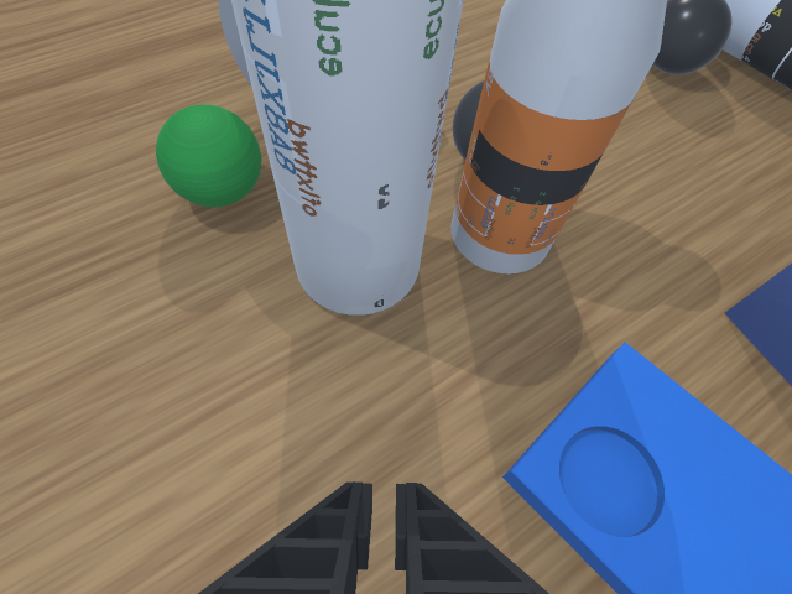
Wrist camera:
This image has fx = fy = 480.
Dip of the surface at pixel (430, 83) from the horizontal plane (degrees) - 90°
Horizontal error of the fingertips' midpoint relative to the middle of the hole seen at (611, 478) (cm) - 7.7cm
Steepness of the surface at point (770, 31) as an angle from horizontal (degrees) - 86°
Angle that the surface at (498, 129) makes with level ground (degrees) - 90°
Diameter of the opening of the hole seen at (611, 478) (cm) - 3.5cm
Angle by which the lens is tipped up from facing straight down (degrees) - 30°
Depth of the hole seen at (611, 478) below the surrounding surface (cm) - 0.5cm
